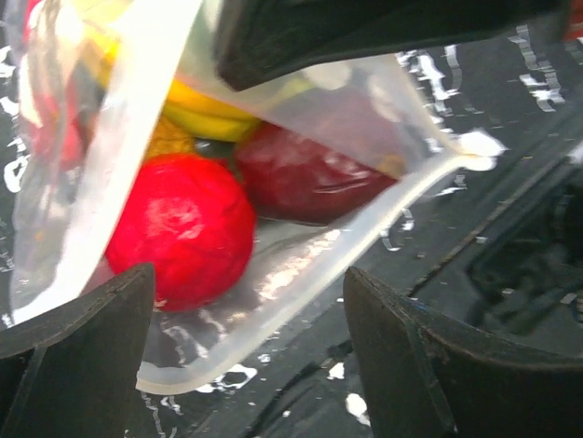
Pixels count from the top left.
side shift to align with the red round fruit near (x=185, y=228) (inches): left by 1.0
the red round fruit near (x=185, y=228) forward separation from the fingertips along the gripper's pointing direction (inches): 1.0
